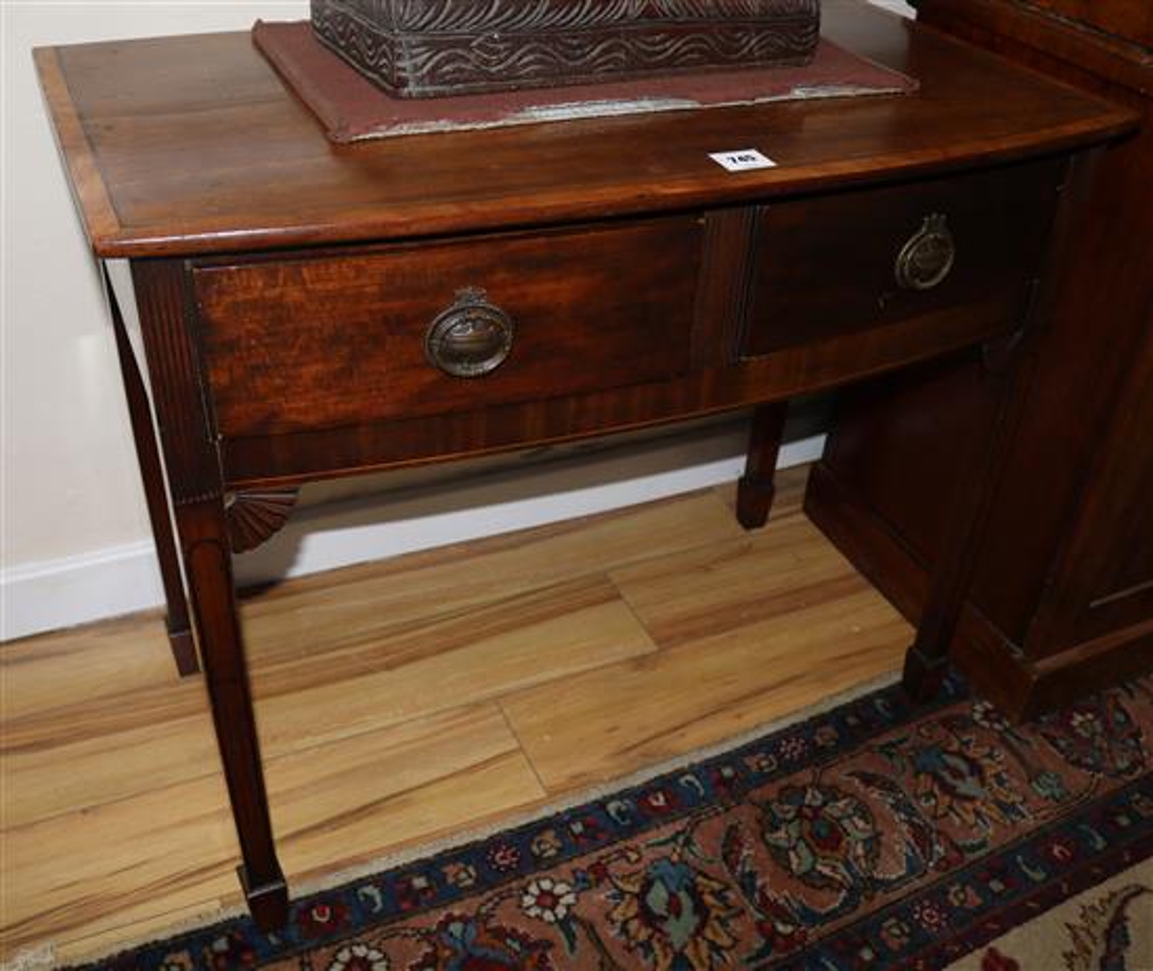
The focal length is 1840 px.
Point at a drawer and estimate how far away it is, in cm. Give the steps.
Pixel: (445, 326)
Edge pixels: (206, 355), (692, 292)
Size in the image = sqrt((692 - 206)^2 + (355 - 292)^2) = 490 px
Actual size: about 40.8 cm
Distance from the camera = focal length * actual size / size in the image = 1840 * 40.8 / 490 = 153.2 cm
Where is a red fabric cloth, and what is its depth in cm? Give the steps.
Pixel: (548, 103)
Edge pixels: (296, 91), (912, 84)
Size in the image = sqrt((912 - 296)^2 + (91 - 84)^2) = 616 px
Actual size: about 56.3 cm
Distance from the camera = focal length * actual size / size in the image = 1840 * 56.3 / 616 = 168.2 cm
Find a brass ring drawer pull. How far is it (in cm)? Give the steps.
Pixel: (470, 336)
Edge pixels: (434, 365), (502, 311)
Size in the image = sqrt((502 - 434)^2 + (365 - 311)^2) = 87 px
Actual size: about 7.2 cm
Distance from the camera = focal length * actual size / size in the image = 1840 * 7.2 / 87 = 152.3 cm
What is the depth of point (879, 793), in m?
2.08
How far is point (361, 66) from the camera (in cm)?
167.5
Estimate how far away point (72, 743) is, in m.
2.10
